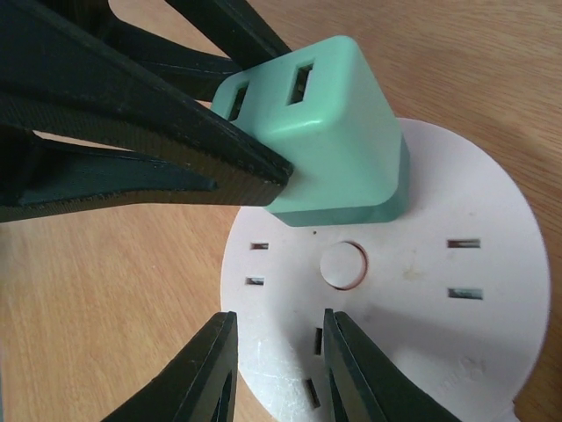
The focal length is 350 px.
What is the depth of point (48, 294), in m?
0.27
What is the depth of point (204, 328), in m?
0.08
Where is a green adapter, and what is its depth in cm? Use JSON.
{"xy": [313, 103], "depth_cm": 6.7}
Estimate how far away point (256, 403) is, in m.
0.14
